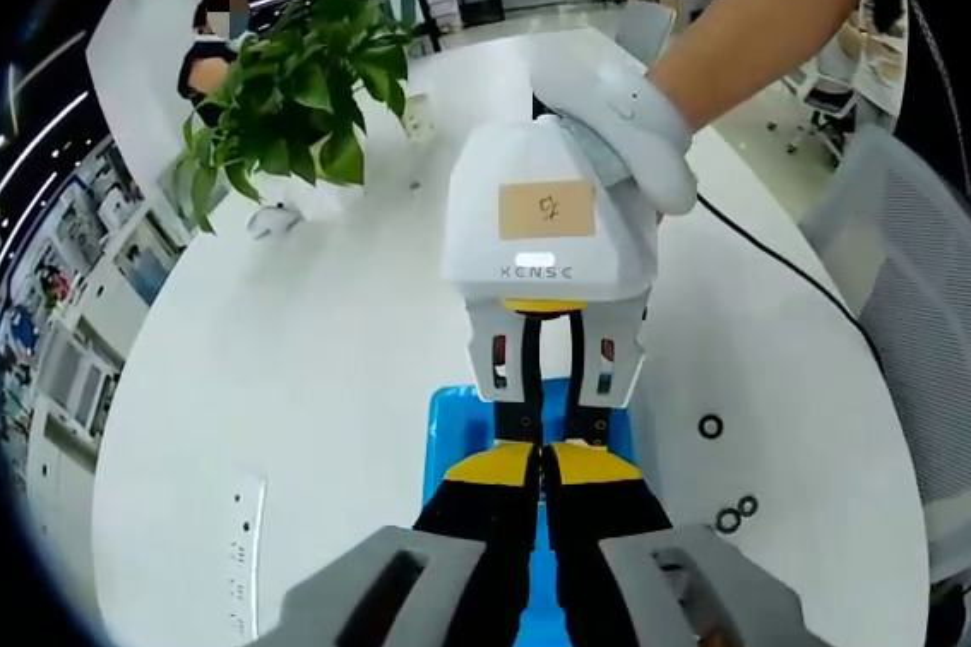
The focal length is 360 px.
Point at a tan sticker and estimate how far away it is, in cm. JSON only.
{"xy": [535, 209], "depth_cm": 9.6}
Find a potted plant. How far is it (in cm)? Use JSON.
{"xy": [286, 98], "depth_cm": 27.6}
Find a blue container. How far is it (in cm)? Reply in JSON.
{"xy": [461, 420], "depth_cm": 23.6}
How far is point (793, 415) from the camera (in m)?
0.214
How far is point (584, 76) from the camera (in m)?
0.093
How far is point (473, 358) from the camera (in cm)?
17.1
